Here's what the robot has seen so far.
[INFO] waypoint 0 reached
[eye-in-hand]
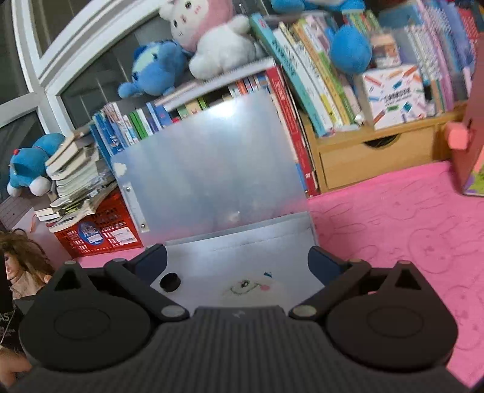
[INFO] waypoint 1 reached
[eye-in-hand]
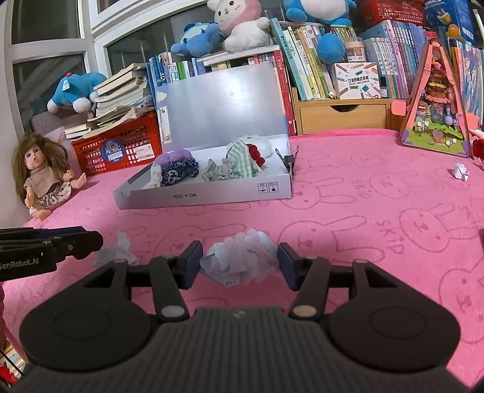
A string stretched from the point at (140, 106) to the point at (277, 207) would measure 0.439 meters.
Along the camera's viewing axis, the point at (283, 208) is 0.275 meters out.
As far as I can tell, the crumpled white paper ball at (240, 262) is 0.129 meters from the camera.
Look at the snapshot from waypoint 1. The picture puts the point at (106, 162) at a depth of 0.645 meters.
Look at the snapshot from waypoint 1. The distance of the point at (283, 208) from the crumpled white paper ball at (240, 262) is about 0.157 meters.
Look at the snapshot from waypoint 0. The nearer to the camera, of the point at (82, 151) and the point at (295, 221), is the point at (295, 221).
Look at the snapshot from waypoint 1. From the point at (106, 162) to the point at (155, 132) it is 0.228 meters.
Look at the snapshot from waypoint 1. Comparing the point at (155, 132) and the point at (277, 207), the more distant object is the point at (155, 132).
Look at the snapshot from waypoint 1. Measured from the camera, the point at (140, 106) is 0.501 meters away.
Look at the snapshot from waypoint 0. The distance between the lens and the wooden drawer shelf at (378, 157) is 0.323 meters.
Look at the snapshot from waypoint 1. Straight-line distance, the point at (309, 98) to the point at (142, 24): 0.683 meters.
